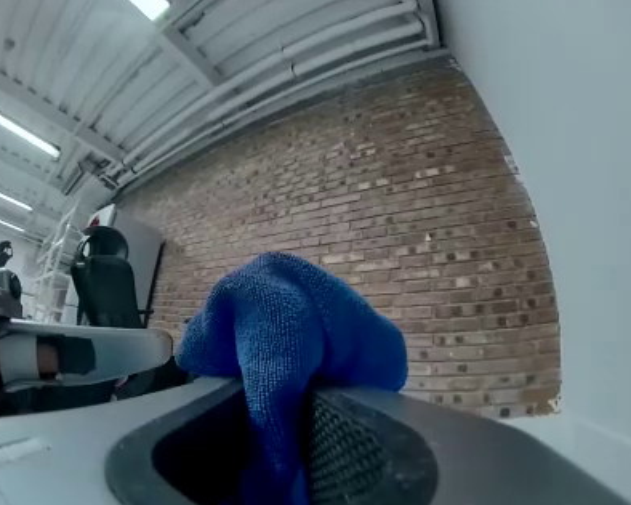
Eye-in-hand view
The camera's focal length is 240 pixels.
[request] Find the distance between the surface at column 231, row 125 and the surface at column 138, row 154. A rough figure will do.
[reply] The distance is about 1.2 meters.
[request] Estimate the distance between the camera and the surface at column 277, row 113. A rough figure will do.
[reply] Estimated at 1.9 meters.
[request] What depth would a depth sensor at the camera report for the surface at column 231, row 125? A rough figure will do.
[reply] I'd say 2.0 meters.
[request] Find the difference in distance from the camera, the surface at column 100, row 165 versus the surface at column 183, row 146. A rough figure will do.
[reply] 0.5 meters farther.
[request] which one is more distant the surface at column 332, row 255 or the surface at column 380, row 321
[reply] The surface at column 332, row 255 is further away.
